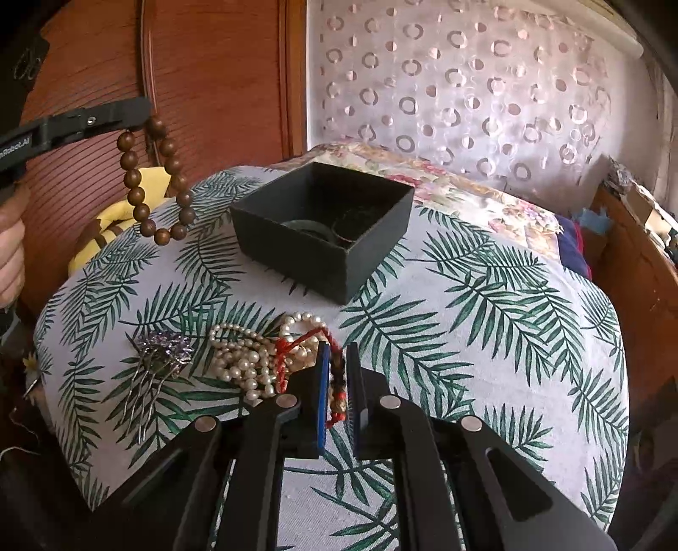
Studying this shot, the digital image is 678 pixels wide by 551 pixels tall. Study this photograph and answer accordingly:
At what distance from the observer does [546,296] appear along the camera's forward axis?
21.1 centimetres

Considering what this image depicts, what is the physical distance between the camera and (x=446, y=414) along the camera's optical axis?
0.144 meters

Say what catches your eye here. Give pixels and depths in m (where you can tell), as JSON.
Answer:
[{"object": "purple flower hair comb", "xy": [156, 360], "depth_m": 0.160}, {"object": "open black box", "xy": [321, 226], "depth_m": 0.269}, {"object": "bracelet", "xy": [146, 186]}]

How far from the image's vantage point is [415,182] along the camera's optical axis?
107.0 cm

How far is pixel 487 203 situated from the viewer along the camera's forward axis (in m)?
0.982

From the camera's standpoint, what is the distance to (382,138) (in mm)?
1857

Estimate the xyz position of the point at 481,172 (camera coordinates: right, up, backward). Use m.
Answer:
(1.091, 0.859, -1.634)

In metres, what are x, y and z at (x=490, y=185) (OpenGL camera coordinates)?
(1.170, 0.772, -1.657)

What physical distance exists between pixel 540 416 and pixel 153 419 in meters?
0.281

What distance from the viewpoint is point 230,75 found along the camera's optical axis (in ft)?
2.429

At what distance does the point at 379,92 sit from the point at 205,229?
78.48 inches

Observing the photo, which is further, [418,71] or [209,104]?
[418,71]

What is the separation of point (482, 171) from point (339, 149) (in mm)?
1163

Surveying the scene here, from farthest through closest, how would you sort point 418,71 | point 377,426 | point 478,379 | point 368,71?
point 368,71 > point 418,71 > point 478,379 > point 377,426

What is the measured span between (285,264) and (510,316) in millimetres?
205

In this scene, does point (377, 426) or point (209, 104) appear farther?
point (209, 104)

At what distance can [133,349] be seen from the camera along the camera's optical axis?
6.74 inches

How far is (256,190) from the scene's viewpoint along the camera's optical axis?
0.233 metres
